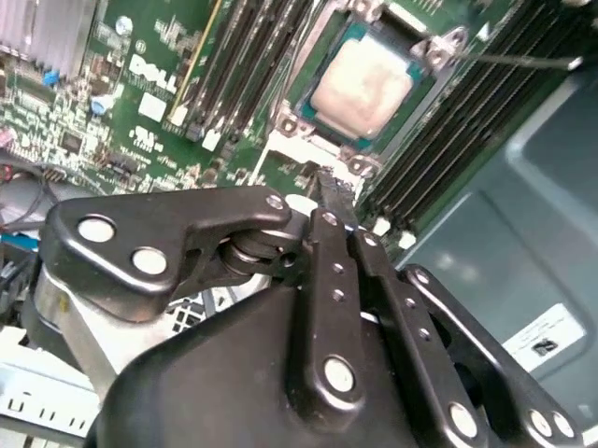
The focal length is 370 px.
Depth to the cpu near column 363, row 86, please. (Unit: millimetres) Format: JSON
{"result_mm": 193}

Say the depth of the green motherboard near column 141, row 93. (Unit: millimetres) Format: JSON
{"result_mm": 205}

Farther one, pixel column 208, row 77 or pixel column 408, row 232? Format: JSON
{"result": "pixel column 408, row 232"}

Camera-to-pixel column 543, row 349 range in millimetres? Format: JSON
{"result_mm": 146}

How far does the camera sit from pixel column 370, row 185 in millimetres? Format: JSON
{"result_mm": 234}

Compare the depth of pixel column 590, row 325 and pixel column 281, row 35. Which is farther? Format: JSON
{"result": "pixel column 281, row 35"}

